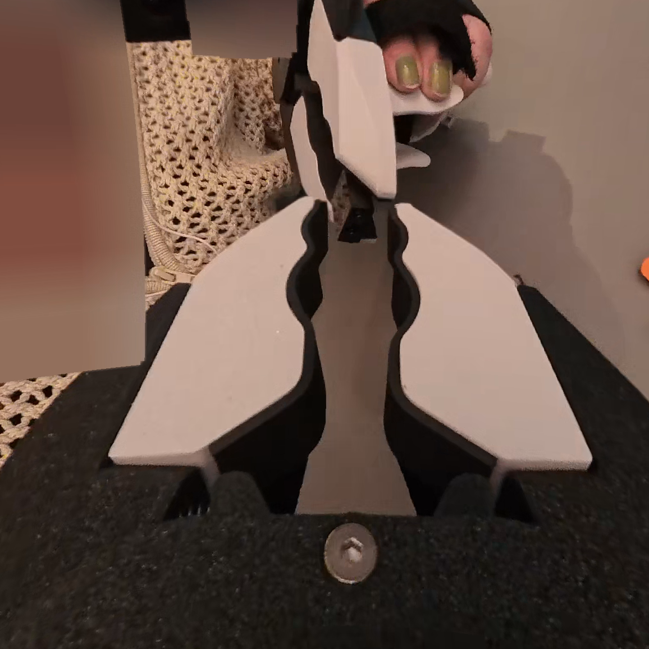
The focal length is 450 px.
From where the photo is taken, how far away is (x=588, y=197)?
0.726 ft

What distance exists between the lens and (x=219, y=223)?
29.5 centimetres

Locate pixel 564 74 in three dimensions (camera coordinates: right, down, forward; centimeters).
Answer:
(14.7, -15.3, 24.3)

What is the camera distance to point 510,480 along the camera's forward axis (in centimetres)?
6.5

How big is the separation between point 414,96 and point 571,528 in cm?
14.8

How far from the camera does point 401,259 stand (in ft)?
0.328

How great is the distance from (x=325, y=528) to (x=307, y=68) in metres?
0.197

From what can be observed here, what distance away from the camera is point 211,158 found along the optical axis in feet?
0.939

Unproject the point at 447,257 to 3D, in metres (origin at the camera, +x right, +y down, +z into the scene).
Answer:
(0.028, -0.016, 0.100)

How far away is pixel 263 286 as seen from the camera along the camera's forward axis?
0.310 feet

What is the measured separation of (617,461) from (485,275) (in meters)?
0.043

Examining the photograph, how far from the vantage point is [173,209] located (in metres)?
0.280

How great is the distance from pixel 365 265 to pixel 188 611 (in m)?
0.268

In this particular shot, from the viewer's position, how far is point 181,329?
0.282ft

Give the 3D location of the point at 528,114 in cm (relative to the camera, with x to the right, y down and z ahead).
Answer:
(12.7, -13.1, 25.3)

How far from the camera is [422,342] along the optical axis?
0.082 meters
